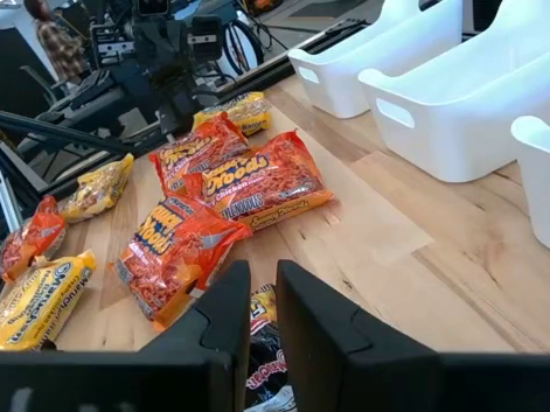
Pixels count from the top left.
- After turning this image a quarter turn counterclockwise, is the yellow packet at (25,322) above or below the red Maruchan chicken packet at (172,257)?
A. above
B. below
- B
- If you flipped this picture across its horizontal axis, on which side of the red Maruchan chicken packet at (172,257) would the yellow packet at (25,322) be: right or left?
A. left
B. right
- A
